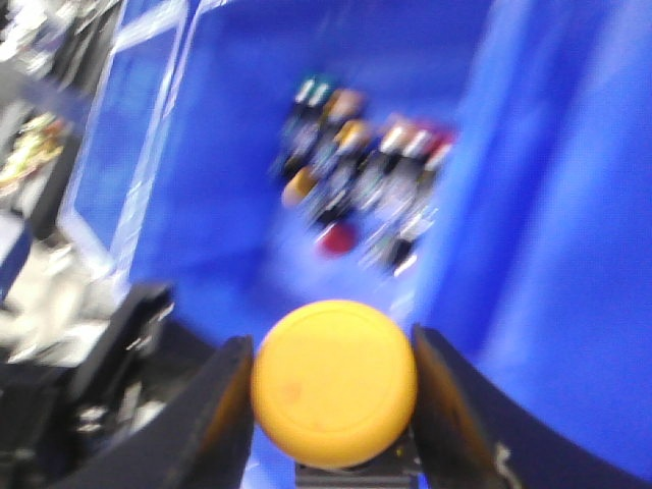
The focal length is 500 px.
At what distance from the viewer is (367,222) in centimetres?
48.3

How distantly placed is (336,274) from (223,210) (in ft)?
0.585

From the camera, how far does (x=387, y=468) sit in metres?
0.102

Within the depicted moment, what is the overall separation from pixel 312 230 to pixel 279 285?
0.078m

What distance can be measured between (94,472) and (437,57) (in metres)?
0.429

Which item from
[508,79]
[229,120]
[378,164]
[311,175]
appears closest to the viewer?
[508,79]

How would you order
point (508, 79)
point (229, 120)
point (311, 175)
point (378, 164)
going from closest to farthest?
1. point (508, 79)
2. point (378, 164)
3. point (311, 175)
4. point (229, 120)

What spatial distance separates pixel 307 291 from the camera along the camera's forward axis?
0.536 m

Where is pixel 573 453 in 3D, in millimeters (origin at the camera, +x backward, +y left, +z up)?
(-67, -33, -29)

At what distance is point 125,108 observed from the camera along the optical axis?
954mm

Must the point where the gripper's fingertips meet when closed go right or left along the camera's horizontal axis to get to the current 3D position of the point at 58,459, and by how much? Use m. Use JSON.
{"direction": "left", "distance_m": 0.094}

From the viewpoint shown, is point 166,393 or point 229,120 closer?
point 166,393

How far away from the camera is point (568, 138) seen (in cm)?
18.8

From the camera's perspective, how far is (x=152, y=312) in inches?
7.95

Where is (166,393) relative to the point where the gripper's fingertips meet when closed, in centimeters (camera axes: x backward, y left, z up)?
(-8.5, 6.6, -3.2)

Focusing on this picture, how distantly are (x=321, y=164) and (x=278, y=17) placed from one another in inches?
5.81

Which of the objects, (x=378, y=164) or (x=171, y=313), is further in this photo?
(x=378, y=164)

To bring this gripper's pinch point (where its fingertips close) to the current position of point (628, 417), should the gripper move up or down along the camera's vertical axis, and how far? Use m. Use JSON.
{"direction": "down", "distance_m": 0.039}

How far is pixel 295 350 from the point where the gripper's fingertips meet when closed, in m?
0.024

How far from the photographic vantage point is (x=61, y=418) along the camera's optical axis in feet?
0.586

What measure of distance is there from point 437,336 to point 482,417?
2.7 centimetres

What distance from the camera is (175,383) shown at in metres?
0.199

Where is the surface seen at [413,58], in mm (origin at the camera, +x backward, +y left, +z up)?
(-452, -75, 158)

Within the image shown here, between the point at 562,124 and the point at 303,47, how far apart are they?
1.235ft

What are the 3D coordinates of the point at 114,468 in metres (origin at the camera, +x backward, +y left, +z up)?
(-0.067, 0.029, -0.031)

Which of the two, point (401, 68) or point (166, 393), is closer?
point (166, 393)

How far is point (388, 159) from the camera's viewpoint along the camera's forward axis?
44.2 centimetres
